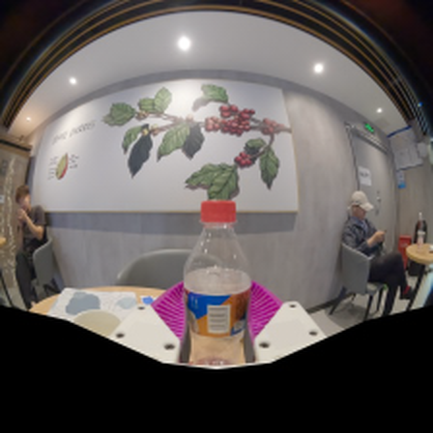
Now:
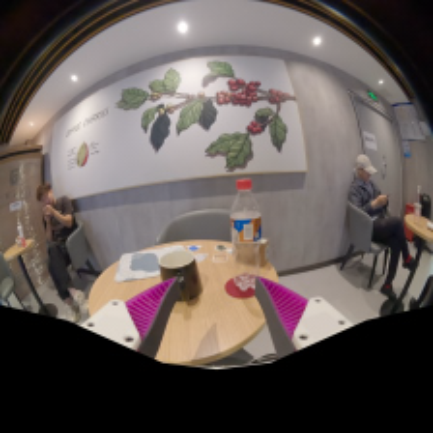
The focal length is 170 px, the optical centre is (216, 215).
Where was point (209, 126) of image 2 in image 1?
[193, 154]
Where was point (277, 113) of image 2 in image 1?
[269, 145]
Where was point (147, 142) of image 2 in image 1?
[125, 164]
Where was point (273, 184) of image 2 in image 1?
[259, 225]
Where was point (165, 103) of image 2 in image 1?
[150, 124]
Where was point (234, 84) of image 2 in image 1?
[227, 110]
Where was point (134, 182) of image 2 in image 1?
[105, 207]
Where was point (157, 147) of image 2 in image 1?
[134, 171]
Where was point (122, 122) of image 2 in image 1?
[105, 138]
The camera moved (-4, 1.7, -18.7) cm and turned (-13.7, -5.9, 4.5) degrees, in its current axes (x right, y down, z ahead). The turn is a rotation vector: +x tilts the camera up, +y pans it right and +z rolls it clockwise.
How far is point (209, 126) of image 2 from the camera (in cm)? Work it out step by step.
Match in image 1: (193, 154)
Lens distortion: too large to triangulate
Estimated depth: about 123.3 cm
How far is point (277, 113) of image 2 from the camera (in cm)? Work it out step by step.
Match in image 1: (269, 145)
Lens distortion: too large to triangulate
Estimated depth: about 118.2 cm
